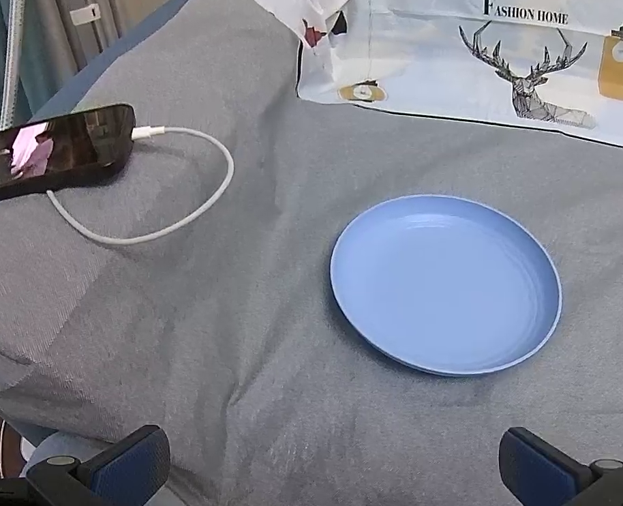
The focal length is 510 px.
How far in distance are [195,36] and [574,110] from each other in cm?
51.1

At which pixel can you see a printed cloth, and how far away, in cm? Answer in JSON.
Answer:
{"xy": [523, 52], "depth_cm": 66.3}

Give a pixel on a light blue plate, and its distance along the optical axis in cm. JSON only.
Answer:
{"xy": [444, 282], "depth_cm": 42.7}

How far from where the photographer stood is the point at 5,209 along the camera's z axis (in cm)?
28.1

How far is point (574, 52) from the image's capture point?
637mm

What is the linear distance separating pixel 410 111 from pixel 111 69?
0.379m

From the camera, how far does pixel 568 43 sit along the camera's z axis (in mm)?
633

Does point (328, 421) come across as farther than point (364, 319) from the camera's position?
No

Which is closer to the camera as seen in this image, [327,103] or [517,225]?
[517,225]

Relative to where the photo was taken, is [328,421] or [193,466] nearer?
[193,466]

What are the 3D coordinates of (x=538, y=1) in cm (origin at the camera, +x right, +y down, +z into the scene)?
(31.4, -37.0, 61.0)

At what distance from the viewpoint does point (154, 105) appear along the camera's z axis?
0.371m

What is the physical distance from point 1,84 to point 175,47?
1.976 feet

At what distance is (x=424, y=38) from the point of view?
2.256ft

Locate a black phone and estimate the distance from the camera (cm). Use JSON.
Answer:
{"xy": [29, 156], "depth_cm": 30.5}

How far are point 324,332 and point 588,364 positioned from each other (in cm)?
22.1

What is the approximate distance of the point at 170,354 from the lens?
1.030ft

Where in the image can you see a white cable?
[213, 200]

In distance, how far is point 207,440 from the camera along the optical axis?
1.039ft

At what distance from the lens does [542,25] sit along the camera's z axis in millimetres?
629

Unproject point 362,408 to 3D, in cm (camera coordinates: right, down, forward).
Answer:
(3.7, 11.2, 35.3)
